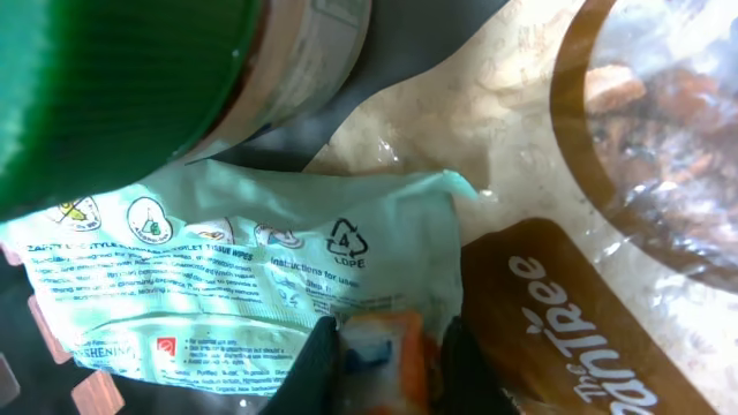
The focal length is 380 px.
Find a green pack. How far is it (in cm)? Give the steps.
Pixel: (231, 277)
Endpoints: (26, 269), (460, 288)
Size in pixels = √((460 - 26)² + (288 - 269)²) = 434 px
Real size ≈ 11.1 cm
Depth = focal length × real size / size in pixels = 380 × 11.1 / 434 = 9.7 cm
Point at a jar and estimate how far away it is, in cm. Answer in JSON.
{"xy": [288, 58], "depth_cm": 5.8}
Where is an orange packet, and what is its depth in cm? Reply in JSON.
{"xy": [386, 360], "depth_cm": 7.0}
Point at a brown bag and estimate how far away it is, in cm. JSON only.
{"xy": [554, 311], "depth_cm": 8.2}
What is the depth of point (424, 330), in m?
0.084
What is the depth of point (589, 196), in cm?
7.8
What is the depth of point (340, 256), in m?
0.086
